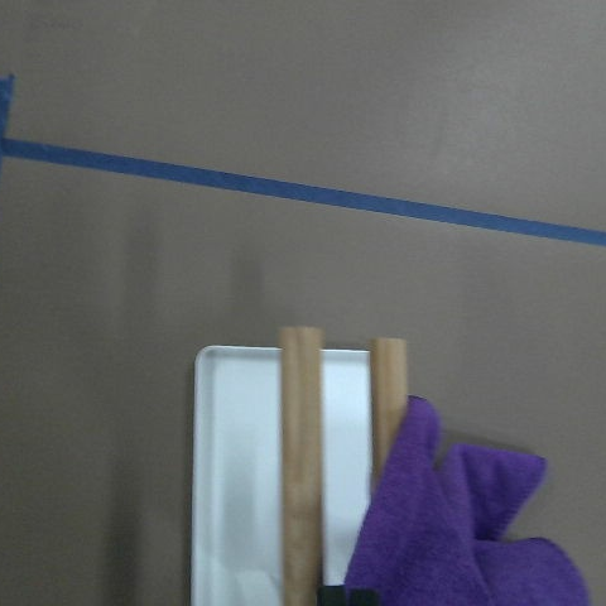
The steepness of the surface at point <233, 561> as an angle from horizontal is 2 degrees.
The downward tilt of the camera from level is 79 degrees.
